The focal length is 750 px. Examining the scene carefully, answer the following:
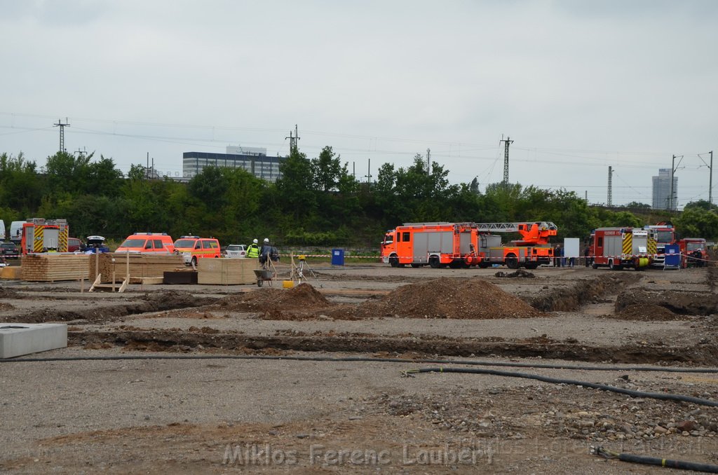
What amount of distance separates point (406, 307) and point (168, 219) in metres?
53.7

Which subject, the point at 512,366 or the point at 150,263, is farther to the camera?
the point at 150,263

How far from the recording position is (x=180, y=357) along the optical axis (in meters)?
11.8

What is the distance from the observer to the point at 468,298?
62.0 feet

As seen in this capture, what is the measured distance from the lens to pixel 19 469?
6078mm

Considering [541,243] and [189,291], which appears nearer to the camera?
[189,291]

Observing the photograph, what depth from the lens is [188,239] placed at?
41.5m

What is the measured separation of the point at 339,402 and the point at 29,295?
1802 centimetres

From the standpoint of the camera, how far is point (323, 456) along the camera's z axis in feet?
21.0

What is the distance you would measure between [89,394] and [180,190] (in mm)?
65819

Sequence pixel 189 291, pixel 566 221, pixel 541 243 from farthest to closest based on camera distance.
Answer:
pixel 566 221 → pixel 541 243 → pixel 189 291

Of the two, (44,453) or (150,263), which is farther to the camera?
(150,263)

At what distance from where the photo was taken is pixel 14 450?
6.63 m

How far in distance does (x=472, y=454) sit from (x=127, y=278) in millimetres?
20755

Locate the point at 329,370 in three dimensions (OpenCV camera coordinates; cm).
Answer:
(-42, 194, 1088)

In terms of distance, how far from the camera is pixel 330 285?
3062 cm

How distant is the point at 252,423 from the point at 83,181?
2899 inches

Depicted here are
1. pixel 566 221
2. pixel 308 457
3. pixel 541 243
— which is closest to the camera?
pixel 308 457

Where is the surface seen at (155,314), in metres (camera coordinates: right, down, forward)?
(-5.15, 1.94, 18.97)

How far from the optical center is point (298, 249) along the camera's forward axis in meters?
63.2

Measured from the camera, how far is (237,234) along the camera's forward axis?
67938 millimetres

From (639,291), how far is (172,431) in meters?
20.7

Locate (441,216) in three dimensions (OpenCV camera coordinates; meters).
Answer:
(8.37, -2.10, 76.25)
